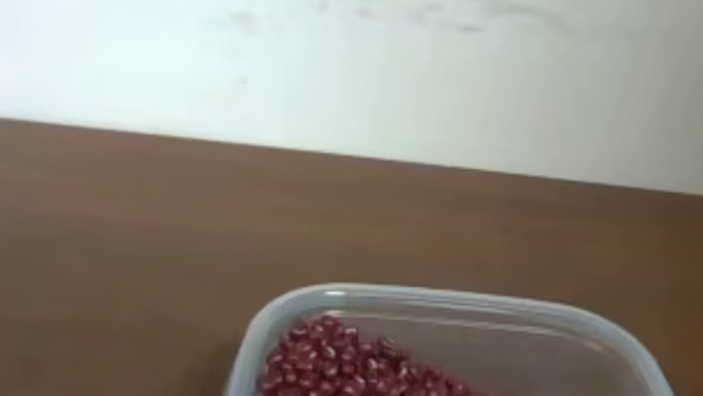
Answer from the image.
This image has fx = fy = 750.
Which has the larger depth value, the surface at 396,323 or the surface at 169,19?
surface at 169,19

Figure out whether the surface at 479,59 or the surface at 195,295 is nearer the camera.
surface at 195,295

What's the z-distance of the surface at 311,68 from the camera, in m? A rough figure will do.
0.61

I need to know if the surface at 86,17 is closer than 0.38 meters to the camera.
No

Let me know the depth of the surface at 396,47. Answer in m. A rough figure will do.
0.60

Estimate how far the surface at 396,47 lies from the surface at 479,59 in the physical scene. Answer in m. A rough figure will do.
0.07

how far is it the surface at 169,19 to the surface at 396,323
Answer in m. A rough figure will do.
0.37

